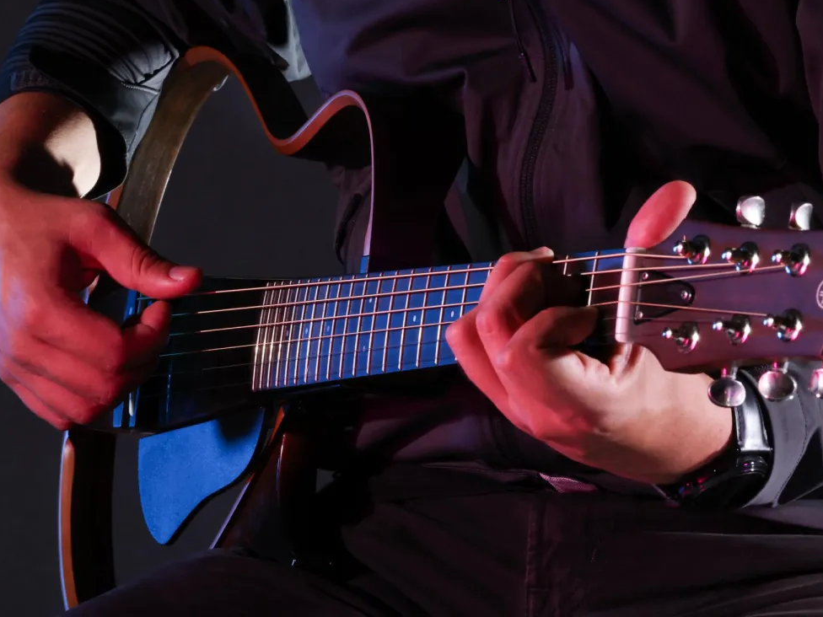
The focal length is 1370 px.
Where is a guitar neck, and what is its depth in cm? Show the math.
Location: (314, 335)
Edge pixels: (115, 412), (621, 262)
Size in the image = sqrt((621 - 115)^2 + (412 - 262)^2) = 528 px
Real size ≈ 29.7 cm
Depth = focal length * real size / size in the image = 1370 * 29.7 / 528 = 77.1 cm
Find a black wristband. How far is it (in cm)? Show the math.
Location: (730, 464)
Edge pixels: (696, 508), (766, 414)
Size in the image = sqrt((766 - 696)^2 + (508 - 414)^2) = 117 px
Real size ≈ 5.3 cm
Depth = focal length * real size / size in the image = 1370 * 5.3 / 117 = 62.1 cm
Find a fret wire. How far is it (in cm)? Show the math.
Location: (344, 329)
Edge pixels: (341, 378), (347, 284)
Size in the image = sqrt((347 - 341)^2 + (378 - 284)^2) = 94 px
Real size ≈ 5.0 cm
Depth = focal length * real size / size in the image = 1370 * 5.0 / 94 = 72.9 cm
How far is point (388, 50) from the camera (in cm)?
81.9
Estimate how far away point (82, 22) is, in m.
0.974
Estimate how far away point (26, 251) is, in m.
0.807
